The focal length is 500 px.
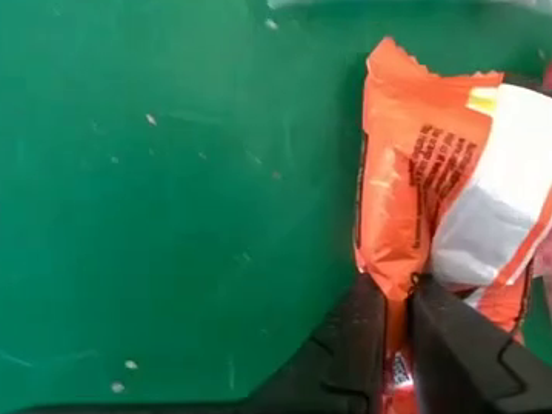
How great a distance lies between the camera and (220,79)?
0.10 m

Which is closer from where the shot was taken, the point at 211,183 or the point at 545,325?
the point at 211,183

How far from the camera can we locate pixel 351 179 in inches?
4.09

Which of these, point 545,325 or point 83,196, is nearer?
point 83,196

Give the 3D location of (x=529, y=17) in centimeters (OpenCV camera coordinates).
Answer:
(6.1, -4.6, 11.3)

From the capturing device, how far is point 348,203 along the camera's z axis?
0.341ft

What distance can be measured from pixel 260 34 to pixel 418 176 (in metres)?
0.04

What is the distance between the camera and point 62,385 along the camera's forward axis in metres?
0.09

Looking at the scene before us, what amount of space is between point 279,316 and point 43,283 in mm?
42

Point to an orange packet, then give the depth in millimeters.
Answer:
[446,182], 90 millimeters

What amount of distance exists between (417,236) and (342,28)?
0.04 metres

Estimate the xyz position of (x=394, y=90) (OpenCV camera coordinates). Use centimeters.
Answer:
(2.2, -2.2, 9.1)

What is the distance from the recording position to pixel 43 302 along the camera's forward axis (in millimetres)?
91

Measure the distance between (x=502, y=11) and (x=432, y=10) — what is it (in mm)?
19

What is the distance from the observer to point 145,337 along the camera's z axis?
96mm

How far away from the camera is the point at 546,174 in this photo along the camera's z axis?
0.09 metres

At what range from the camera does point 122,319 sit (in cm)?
9.4
